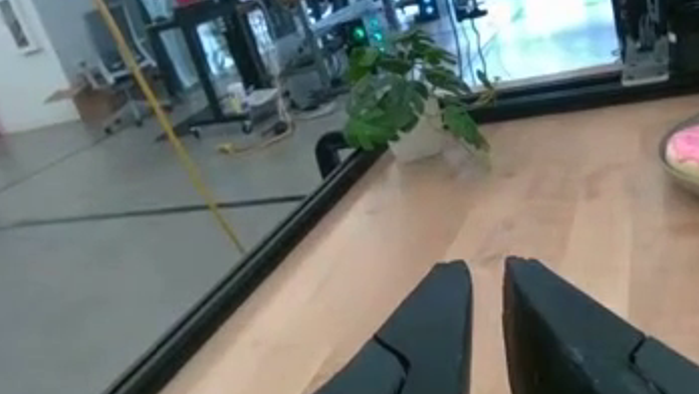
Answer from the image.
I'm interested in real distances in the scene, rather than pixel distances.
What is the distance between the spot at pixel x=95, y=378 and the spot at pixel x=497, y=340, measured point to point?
203 centimetres

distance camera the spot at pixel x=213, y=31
473 centimetres

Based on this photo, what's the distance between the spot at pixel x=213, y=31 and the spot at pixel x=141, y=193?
149 centimetres

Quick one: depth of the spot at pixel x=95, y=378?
216 centimetres

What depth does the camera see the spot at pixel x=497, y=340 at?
39 centimetres

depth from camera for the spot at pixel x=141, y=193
383 centimetres

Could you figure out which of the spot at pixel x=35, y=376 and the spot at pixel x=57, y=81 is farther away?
The spot at pixel x=57, y=81

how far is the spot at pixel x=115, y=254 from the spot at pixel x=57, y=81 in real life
272 centimetres

